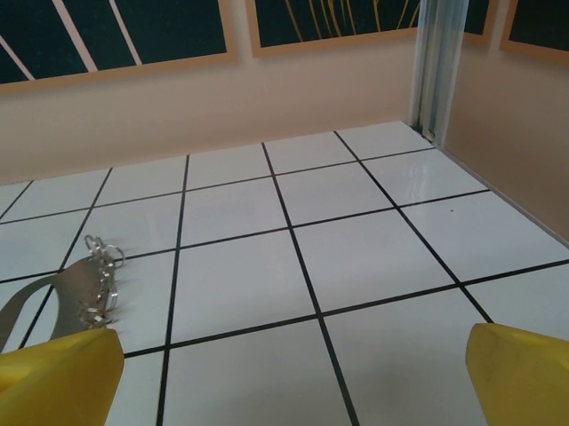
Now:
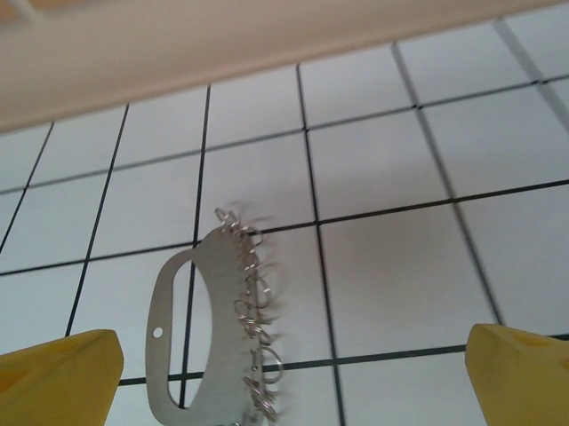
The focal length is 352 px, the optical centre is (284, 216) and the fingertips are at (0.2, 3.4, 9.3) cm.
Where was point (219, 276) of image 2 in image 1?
[74, 292]
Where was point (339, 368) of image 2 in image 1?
[170, 352]
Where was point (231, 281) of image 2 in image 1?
[85, 294]
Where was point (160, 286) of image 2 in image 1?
[8, 308]
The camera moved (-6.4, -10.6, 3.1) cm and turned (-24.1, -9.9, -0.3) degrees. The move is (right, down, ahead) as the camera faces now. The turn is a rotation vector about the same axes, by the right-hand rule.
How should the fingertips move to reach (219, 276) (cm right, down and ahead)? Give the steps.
Same point in image 1: (74, 292)
Lens distortion: small
Without the rotation = (74, 292) rotated by (24.1, 9.9, 0.3) degrees = (150, 140)
Disparity in y = 140 - 276 = -136 px
Pixels from centre = 140 - 216 = -76 px
Depth = (focal length · move down - pixels from centre · move ahead) / disparity = (352 · (-10.6) - (-76) · 3.1) / (-136) = (-3731.2 - (-235.6)) / (-136) = -3495.6 / (-136) = 25.7 cm
Right of the camera = (x - centre x) · depth / focal length = (219 - 284) · 25.7 / 352 = -4.7 cm
Down from the camera = (y - centre y) · depth / focal length = (276 - 216) · 25.7 / 352 = 4.4 cm
Offset = (right, down, depth) - fingertips = (-4.7, 4.4, 25.7) - (0.2, 3.4, 9.3) = (-4.9, 1.0, 16.4) cm
Between the fingers? no
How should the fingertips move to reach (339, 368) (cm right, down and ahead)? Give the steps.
Same point in image 1: (170, 352)
Lens distortion: small
Without the rotation = (170, 352) rotated by (24.1, 9.9, 0.3) degrees = (240, 195)
Disparity in y = 195 - 368 = -173 px
Pixels from centre = 195 - 216 = -21 px
Depth = (focal length · move down - pixels from centre · move ahead) / disparity = (352 · (-10.6) - (-21) · 3.1) / (-173) = (-3731.2 - (-65.1)) / (-173) = -3666.1 / (-173) = 21.2 cm
Right of the camera = (x - centre x) · depth / focal length = (339 - 284) · 21.2 / 352 = 3.3 cm
Down from the camera = (y - centre y) · depth / focal length = (368 - 216) · 21.2 / 352 = 9.2 cm
Offset = (right, down, depth) - fingertips = (3.3, 9.2, 21.2) - (0.2, 3.4, 9.3) = (3.1, 5.8, 11.9) cm
Between the fingers? no
